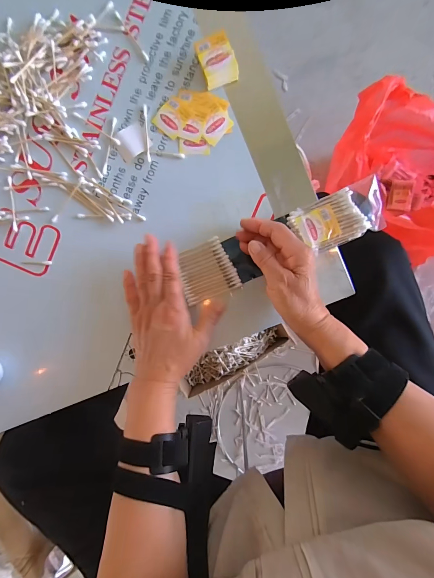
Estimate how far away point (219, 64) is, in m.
0.34
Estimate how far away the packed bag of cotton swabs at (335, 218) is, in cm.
34.6
